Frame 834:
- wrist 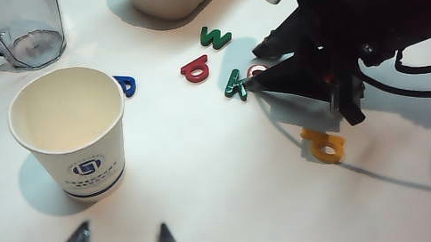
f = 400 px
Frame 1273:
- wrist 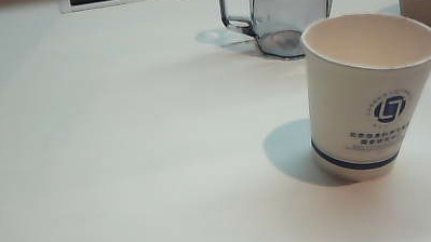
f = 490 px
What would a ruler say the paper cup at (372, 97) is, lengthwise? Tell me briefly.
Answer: Estimated 4.0 in.
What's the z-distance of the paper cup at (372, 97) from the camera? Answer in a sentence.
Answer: That's 10.7 in.
